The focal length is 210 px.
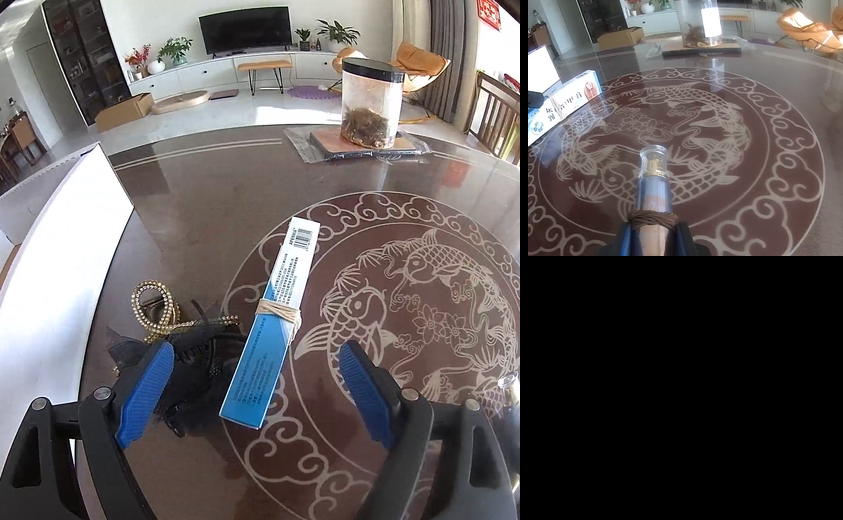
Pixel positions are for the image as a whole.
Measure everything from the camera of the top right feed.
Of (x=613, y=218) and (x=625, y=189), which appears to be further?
(x=625, y=189)

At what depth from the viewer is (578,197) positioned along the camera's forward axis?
0.495 feet

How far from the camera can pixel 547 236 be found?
0.12 meters

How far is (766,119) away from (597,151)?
0.18 meters

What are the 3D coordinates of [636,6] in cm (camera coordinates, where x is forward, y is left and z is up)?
(277.5, 64.6, 195.7)

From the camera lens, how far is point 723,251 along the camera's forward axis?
10.9 cm

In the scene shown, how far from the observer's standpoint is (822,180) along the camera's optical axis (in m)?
0.14

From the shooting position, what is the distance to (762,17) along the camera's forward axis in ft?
7.30

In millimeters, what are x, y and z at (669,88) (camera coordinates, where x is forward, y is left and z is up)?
(286, 21, 57)

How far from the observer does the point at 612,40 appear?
273.4 cm

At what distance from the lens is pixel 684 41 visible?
1.383 ft

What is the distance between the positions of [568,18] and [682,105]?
493.7 cm

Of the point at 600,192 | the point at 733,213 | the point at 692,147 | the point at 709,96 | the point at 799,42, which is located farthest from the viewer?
the point at 799,42

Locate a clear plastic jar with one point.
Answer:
(698, 18)

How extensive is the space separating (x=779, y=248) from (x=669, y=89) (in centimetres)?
23.1

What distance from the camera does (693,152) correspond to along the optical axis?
0.589 feet

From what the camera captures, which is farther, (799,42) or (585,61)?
(799,42)

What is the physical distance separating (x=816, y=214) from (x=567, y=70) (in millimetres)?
607
